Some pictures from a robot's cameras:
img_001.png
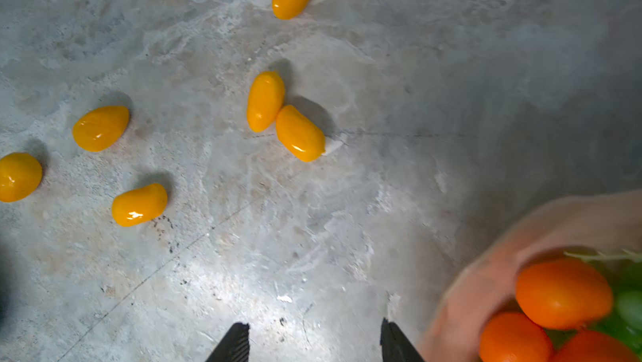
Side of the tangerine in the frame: right.
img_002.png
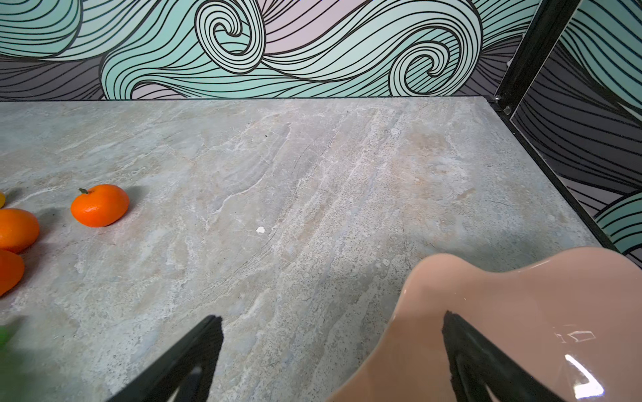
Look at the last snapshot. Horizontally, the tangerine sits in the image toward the left.
